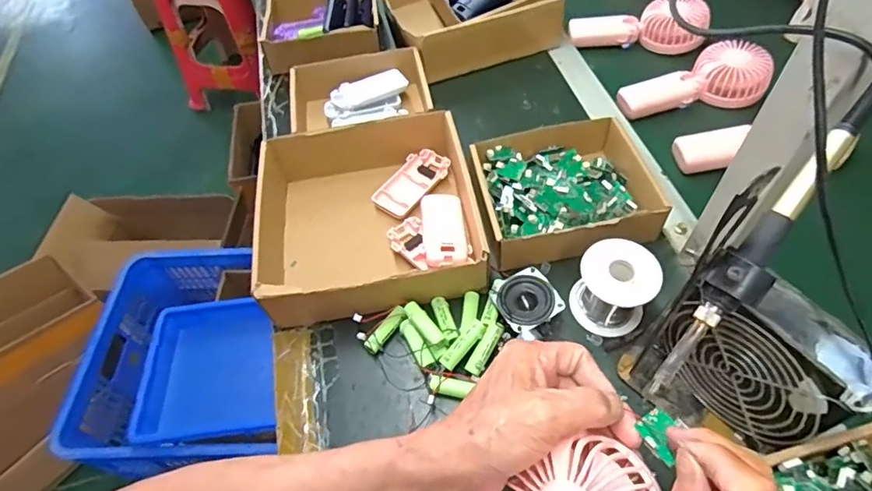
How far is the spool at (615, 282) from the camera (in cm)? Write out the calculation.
Edge pixels: (615, 238), (615, 337)
Real span ≈ 8.9 cm
Span in pixels = 337 - 238 = 99 px
Focal length ≈ 510 px
Depth = focal length × real span / span in pixels = 510 × 8.9 / 99 = 45.8 cm
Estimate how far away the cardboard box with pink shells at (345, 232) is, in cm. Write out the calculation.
Edge pixels: (252, 240), (476, 198)
Real span ≈ 24.0 cm
Span in pixels = √((476 - 252)² + (240 - 198)²) = 228 px
Depth = focal length × real span / span in pixels = 510 × 24.0 / 228 = 53.7 cm
